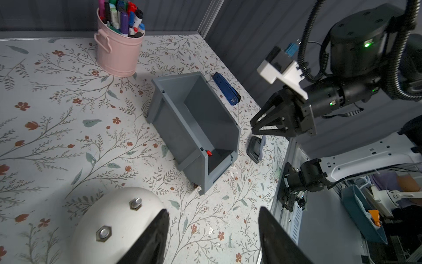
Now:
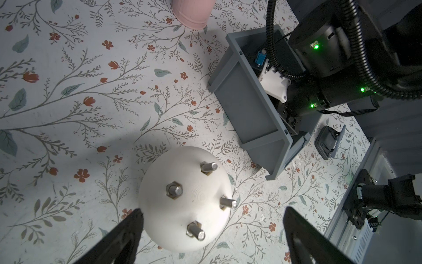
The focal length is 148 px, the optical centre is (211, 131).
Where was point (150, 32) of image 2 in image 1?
[75, 86]
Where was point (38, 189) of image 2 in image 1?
out of view
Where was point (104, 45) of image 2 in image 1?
[18, 107]
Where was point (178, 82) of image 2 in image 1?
[111, 127]
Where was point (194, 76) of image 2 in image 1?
[127, 119]
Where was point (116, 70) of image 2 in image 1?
[35, 130]
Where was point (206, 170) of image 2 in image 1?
[135, 206]
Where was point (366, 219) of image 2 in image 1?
[295, 202]
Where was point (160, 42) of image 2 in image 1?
[87, 94]
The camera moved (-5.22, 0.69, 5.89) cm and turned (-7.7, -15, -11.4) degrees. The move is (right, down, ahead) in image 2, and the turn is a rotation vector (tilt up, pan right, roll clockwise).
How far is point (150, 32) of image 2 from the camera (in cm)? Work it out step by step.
In image 1: (75, 86)
Lens distortion: small, but non-square pixels can throw off triangulation
Estimated depth ≈ 31.2 cm
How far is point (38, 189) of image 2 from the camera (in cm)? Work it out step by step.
In image 1: out of view, so can't triangulate
Estimated depth ≈ 18.5 cm
